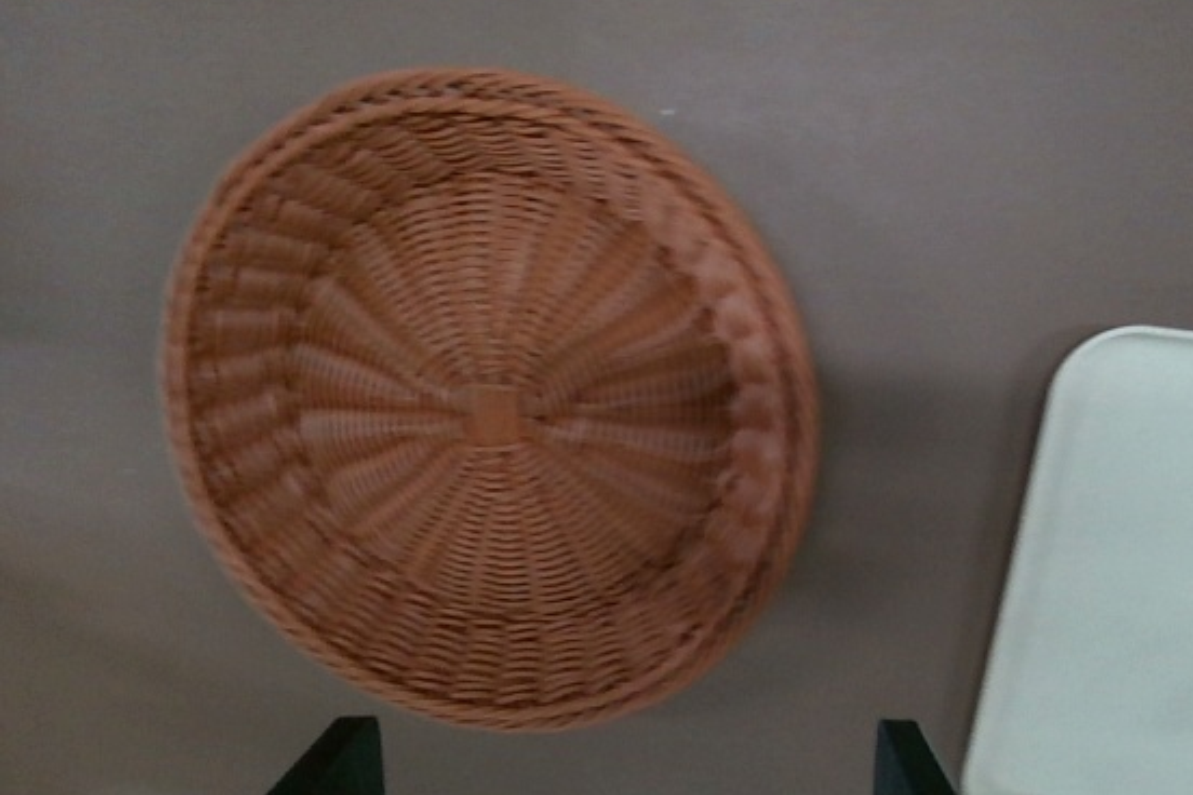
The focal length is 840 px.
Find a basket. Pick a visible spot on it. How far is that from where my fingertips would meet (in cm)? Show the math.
Where the fingertips would meet: at (635, 731), depth ≈ 16.3 cm
Basket: at (491, 392), depth ≈ 39.8 cm
Forward = object depth - fingertip depth = 39.8 - 16.3 = 23.5 cm
Right of the fingertips ≈ -8.5 cm
Down from the fingertips ≈ -8.6 cm
Total distance = √(forward² + right² + down²) = √(23.5² + (-8.5)² + (-8.6)²) = 26.4 cm
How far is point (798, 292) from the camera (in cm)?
38.2
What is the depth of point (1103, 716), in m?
0.418
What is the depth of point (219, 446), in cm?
39.1
